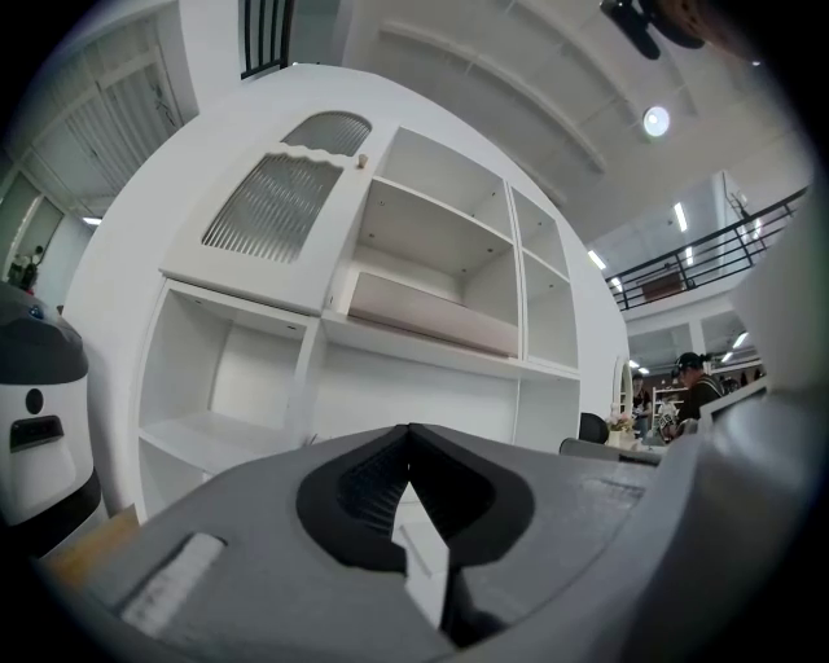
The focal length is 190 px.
I'm wondering whether the box at column 426, row 316 is less wide than 10 cm.

Yes

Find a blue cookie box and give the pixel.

This photo doesn't show any blue cookie box.

